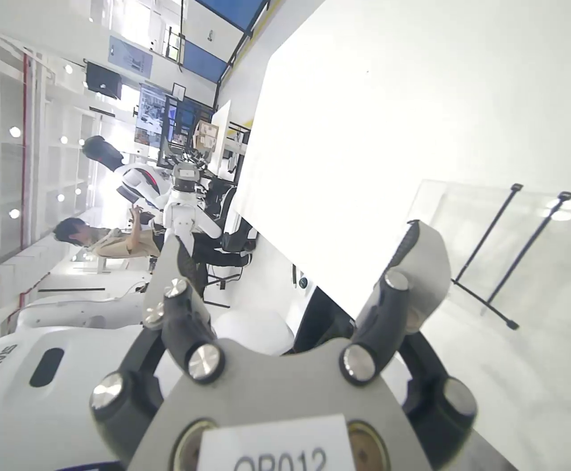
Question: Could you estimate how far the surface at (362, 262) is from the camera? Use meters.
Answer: 0.284 m

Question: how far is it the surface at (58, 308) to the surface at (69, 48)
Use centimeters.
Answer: 563.0 cm

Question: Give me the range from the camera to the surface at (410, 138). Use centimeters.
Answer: 25.1 cm

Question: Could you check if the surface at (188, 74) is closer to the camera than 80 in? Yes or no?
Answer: no

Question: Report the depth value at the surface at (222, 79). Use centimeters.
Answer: 449.0 cm

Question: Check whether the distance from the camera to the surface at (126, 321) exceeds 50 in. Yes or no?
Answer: no

